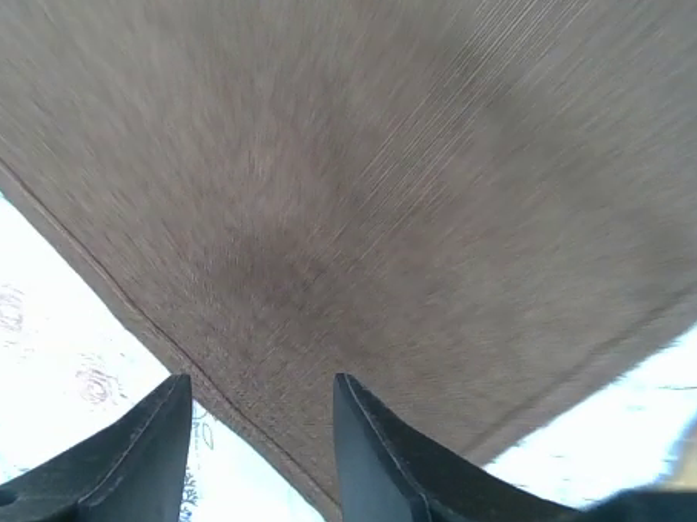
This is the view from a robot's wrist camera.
**By how much, and which way, is the brown cloth napkin at <444, 169> off to the side of the gripper? Tell me briefly.**
Probably 5.2 cm right.

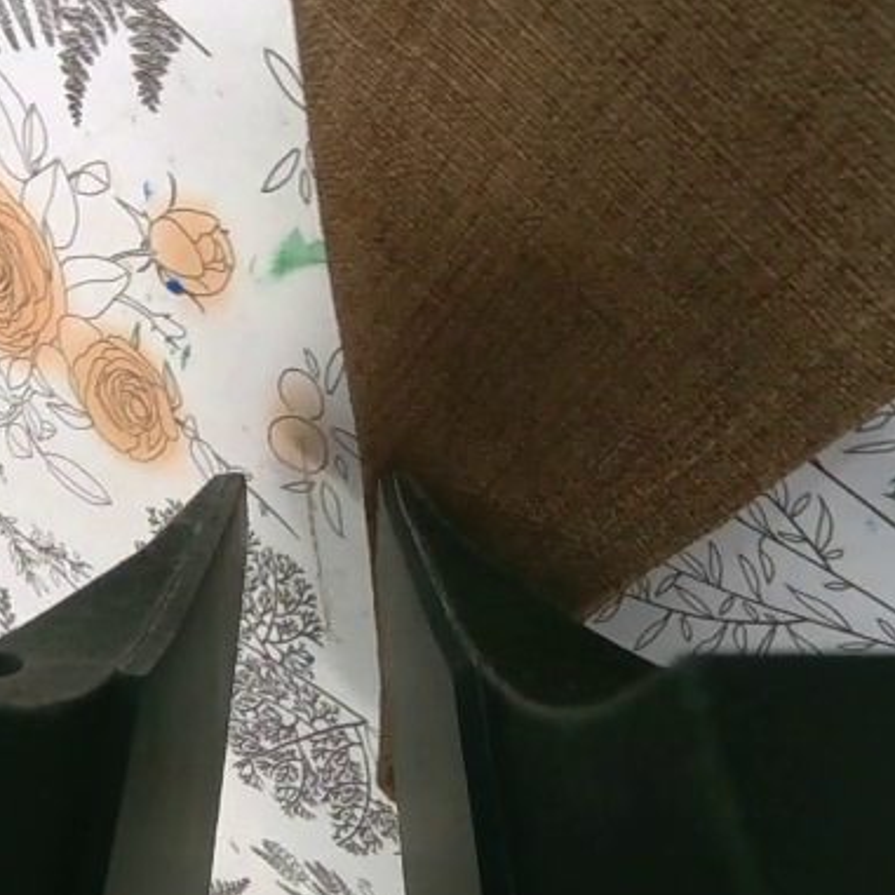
**By how much, and which way, is the brown cloth napkin at <689, 85> off to the side of the gripper? Tell me briefly.**
Probably 4.4 cm right.

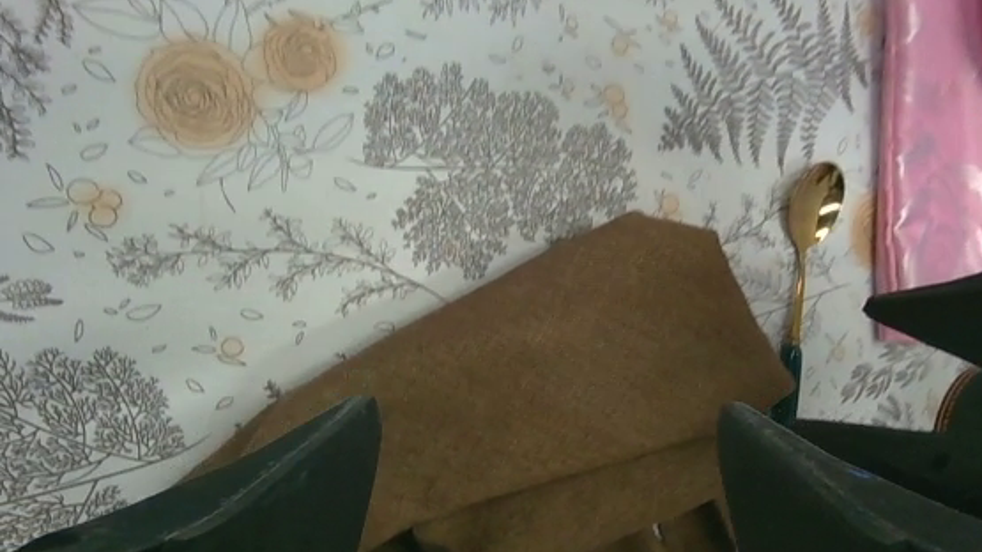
**By how much, and which way, is the spoon at <820, 191> off to the side of the gripper? Tell me briefly.**
Probably 14.2 cm right.

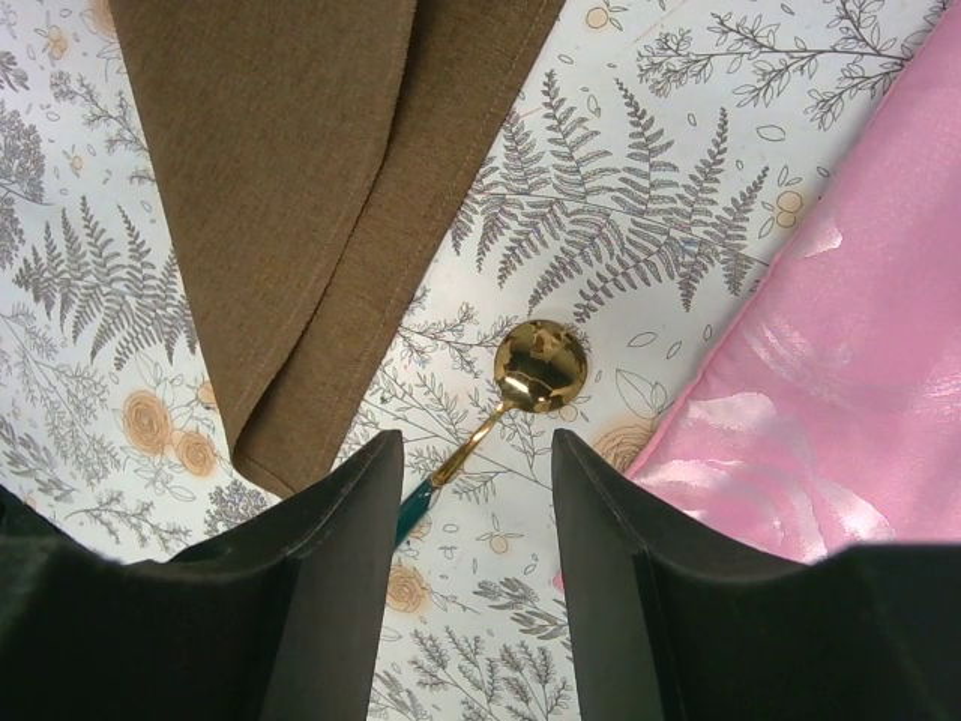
**By how much, and which way, is the brown cloth napkin at <322, 131> off to the side of the gripper? Tell me briefly.**
Probably 7.7 cm left.

